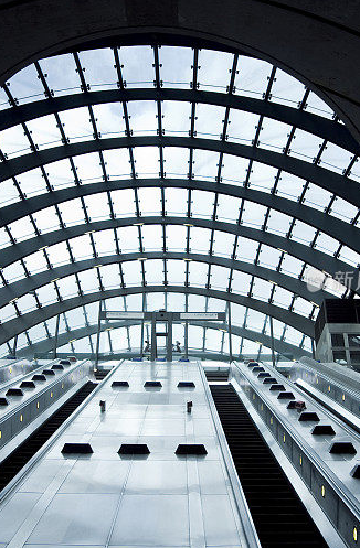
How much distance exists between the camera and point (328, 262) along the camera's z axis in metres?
30.5

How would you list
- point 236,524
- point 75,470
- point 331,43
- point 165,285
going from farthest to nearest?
point 165,285 → point 331,43 → point 75,470 → point 236,524

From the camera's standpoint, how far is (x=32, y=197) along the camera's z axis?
29.4 meters

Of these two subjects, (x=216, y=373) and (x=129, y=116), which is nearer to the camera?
(x=129, y=116)

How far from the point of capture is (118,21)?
48.4 ft

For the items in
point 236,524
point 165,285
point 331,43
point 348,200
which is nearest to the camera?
point 236,524

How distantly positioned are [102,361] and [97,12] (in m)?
30.4

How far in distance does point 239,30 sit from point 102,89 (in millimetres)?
11403

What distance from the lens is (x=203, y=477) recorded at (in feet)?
29.9

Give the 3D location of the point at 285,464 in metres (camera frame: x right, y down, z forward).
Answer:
(2.26, 4.09, 11.07)

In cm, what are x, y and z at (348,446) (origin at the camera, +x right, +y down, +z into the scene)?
(339, 347, 1040)

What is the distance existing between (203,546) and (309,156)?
21506mm

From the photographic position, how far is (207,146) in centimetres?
2683

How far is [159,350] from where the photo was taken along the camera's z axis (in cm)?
4074

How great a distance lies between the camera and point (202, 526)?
6.96 m

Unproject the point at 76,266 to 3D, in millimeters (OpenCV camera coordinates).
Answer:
(-7218, -531, 36566)

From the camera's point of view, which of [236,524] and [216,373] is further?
[216,373]

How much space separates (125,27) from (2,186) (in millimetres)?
15245

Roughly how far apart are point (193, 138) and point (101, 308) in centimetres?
1716

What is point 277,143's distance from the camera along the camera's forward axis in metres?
25.7

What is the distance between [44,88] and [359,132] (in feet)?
46.6

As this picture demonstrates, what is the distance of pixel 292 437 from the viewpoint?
37.1ft

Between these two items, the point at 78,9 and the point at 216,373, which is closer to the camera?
the point at 78,9
